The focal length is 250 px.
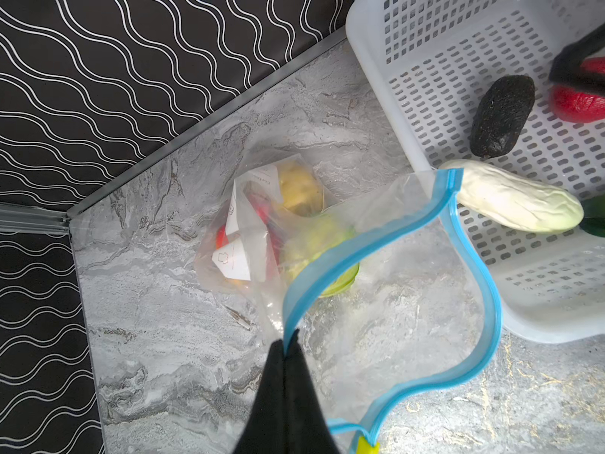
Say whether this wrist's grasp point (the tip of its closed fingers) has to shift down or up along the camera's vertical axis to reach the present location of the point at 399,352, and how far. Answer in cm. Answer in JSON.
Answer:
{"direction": "down", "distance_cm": 9.6}

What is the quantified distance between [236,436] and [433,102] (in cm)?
49.9

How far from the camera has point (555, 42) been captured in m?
0.308

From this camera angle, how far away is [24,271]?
448 millimetres

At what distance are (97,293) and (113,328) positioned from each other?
0.231ft

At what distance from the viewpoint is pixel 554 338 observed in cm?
20.4

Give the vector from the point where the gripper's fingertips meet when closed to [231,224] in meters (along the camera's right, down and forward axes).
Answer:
(-0.091, -0.049, 0.242)

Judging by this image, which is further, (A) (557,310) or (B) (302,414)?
(A) (557,310)

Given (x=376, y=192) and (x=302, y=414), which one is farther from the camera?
(x=376, y=192)

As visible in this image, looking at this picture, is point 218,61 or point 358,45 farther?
point 218,61

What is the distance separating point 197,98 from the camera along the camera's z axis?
0.414 metres

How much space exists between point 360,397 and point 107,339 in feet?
1.378

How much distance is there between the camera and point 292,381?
0.255 ft

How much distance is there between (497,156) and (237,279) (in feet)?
1.117

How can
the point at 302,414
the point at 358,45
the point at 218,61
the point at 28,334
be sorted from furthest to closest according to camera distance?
the point at 28,334 → the point at 218,61 → the point at 358,45 → the point at 302,414

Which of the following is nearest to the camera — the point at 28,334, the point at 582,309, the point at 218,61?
the point at 582,309

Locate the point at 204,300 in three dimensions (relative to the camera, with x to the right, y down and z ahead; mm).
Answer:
(-153, 106, 394)

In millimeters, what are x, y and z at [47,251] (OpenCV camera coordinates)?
(-521, 47, 492)

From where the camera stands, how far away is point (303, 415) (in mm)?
66

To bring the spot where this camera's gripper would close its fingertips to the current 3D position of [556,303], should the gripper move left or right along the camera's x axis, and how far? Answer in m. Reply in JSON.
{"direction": "right", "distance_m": 0.216}

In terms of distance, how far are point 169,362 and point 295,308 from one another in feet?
1.335

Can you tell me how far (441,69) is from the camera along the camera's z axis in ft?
1.104

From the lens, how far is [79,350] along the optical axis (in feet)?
1.571

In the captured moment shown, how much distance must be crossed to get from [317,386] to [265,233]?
0.199 metres

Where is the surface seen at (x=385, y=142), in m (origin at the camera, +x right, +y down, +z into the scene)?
(0.114, -0.109, 0.351)

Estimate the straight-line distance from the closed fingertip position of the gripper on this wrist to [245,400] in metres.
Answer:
0.331

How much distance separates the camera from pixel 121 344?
16.65 inches
